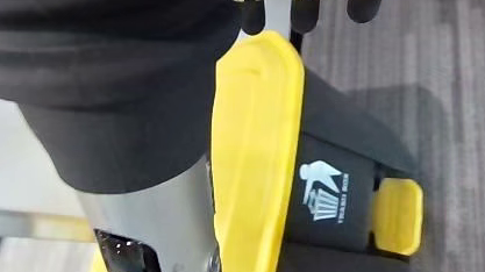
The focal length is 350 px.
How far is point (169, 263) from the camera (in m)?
0.065
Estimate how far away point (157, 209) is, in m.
0.059
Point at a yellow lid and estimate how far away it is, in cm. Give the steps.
Position in the image: (398, 201)
Edges: (395, 252), (400, 179)
Span in the image = √((400 − 395)² + (252 − 179)²) = 73 px
Real span ≈ 12.0 cm
Distance = focal length × real span ÷ span in the image = 350 × 12.0 ÷ 73 = 57.5 cm
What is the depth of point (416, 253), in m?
0.593
